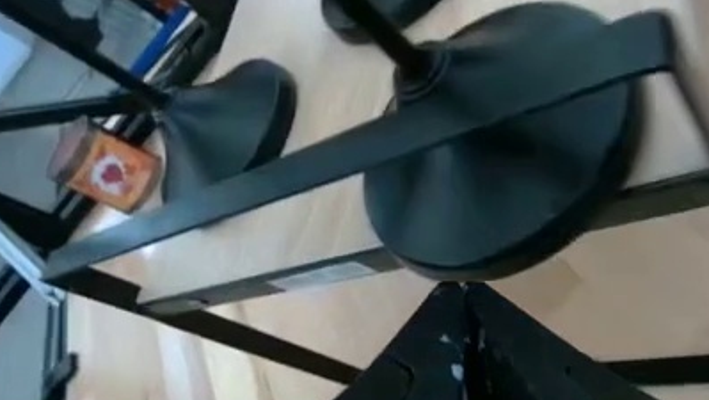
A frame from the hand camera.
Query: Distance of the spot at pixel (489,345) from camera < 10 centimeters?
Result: Yes
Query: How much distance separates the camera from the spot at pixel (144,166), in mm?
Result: Approx. 650 millimeters
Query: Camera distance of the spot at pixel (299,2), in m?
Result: Approx. 0.243 meters
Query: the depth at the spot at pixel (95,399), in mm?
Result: Approx. 531 millimeters
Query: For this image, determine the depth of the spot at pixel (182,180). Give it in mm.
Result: Approx. 204 millimeters
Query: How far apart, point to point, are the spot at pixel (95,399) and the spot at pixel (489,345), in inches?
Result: Approx. 21.3 inches
